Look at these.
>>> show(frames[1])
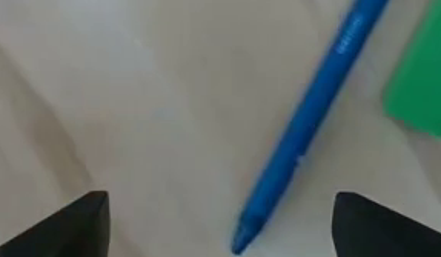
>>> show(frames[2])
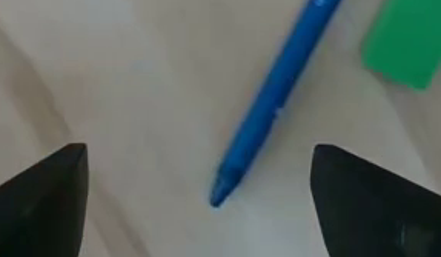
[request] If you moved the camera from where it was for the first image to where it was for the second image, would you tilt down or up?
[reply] down
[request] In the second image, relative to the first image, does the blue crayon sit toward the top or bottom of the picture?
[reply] top
